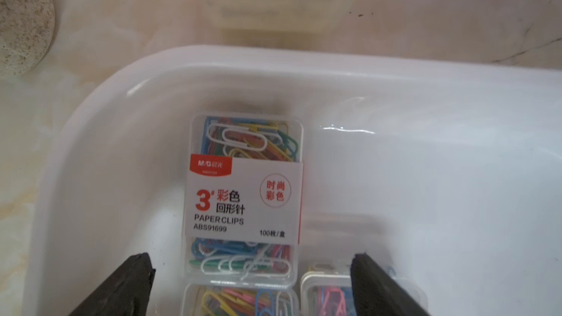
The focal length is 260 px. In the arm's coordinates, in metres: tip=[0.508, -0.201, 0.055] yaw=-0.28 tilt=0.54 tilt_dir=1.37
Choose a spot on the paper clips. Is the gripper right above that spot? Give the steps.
Paper clips: at (244, 199)
Spot straight below the gripper: (245, 258)
Error right in the picture ≈ 0.000 m
Error up in the picture ≈ 0.023 m
Picture right, in the arm's axes = (cos(yaw), sin(yaw)) = (cos(-0.28), sin(-0.28)) = (0.961, -0.276)
Picture up, in the arm's axes = (-sin(yaw), cos(yaw)) = (0.276, 0.961)
Move = error right × picture right + error up × picture up = 0.000 × (0.961, -0.276) + 0.023 × (0.276, 0.961) = (0.006, 0.022) m
Goal = tip + move = (0.508, -0.201) + (0.006, 0.022) = (0.514, -0.179) m
Length of the move = √(0.006² + 0.022²) = 0.023 m
Lined up (within 0.02 m)? 0.023 ≥ 0.02, so no
